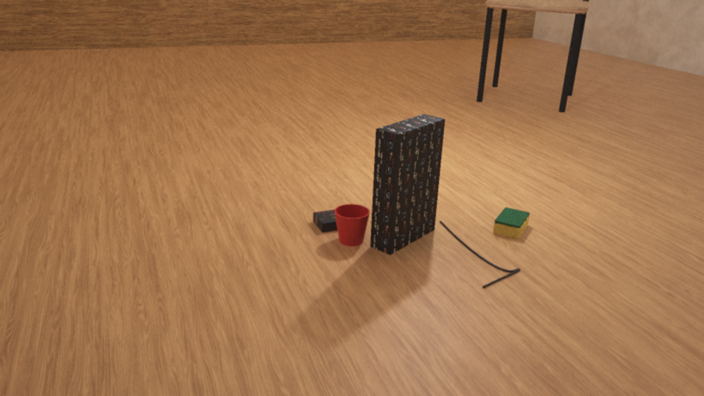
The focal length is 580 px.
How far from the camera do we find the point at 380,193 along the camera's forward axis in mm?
1325

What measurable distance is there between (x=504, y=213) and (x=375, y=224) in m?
0.370

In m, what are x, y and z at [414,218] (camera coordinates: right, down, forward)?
(0.149, 0.048, 1.395)

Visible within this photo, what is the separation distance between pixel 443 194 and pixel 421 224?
0.309 metres

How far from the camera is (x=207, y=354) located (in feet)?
3.310

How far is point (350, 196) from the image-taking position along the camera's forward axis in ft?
5.493

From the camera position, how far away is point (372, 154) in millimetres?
2029

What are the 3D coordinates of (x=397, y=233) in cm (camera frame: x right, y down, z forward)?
(10.7, 8.3, 135.7)

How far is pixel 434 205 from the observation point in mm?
1450

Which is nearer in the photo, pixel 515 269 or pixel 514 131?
pixel 515 269

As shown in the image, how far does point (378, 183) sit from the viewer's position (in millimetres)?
1321

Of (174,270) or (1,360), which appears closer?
(1,360)

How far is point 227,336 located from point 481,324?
47.7cm

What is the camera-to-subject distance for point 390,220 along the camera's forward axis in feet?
4.353

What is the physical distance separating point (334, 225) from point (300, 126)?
93.7 cm

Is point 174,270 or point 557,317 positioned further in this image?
point 174,270

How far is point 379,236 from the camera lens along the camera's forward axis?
136.6 centimetres

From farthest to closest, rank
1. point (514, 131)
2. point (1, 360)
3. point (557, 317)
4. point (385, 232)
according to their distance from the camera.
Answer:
point (514, 131), point (385, 232), point (557, 317), point (1, 360)

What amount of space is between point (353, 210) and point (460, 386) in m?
0.579

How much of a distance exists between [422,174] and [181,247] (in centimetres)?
58.9

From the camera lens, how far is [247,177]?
5.860 feet

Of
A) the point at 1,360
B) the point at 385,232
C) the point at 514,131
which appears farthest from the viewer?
the point at 514,131

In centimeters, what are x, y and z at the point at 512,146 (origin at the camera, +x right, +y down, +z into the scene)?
(59.6, -19.1, 216.3)
